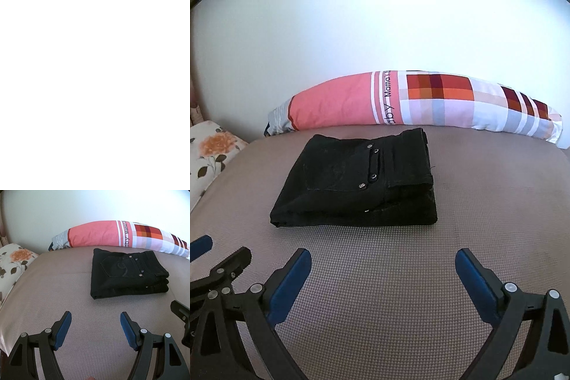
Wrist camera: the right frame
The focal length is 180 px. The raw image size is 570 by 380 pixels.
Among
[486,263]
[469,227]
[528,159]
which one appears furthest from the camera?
[528,159]

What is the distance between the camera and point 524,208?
227mm

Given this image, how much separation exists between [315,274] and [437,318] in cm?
15.1

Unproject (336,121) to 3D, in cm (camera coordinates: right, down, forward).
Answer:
(-13.0, -20.4, 50.1)

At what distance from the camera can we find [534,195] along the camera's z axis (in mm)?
244

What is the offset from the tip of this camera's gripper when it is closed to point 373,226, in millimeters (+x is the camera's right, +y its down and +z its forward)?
(-13, 6, 110)

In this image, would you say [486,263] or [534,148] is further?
[534,148]

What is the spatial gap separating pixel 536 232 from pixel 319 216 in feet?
1.060

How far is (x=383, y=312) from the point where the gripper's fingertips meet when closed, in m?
0.089

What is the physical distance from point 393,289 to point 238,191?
422 millimetres

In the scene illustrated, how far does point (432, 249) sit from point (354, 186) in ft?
0.453

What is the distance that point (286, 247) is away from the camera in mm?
226

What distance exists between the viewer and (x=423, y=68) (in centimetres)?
42.0

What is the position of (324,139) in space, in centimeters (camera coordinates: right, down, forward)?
(-11.7, -10.8, 35.8)

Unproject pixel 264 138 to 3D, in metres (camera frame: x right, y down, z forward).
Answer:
(-0.451, -0.208, 0.581)

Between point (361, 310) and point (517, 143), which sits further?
point (517, 143)

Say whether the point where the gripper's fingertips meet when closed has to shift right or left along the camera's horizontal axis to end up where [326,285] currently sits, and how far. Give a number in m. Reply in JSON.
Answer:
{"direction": "left", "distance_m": 0.068}

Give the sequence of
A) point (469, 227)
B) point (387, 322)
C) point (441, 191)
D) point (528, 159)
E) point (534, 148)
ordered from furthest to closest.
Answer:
point (534, 148) → point (528, 159) → point (441, 191) → point (469, 227) → point (387, 322)

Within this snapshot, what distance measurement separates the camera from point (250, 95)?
1.768ft

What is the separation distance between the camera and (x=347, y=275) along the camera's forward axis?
0.191m

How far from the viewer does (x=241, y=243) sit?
0.766ft

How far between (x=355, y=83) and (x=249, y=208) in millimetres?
412

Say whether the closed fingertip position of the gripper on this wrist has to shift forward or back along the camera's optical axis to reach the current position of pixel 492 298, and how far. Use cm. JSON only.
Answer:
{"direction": "back", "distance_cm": 7.0}

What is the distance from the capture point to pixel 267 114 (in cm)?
59.5

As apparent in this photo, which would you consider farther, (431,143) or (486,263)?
(431,143)

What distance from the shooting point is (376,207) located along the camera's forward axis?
0.735ft

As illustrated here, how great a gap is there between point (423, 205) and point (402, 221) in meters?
0.034
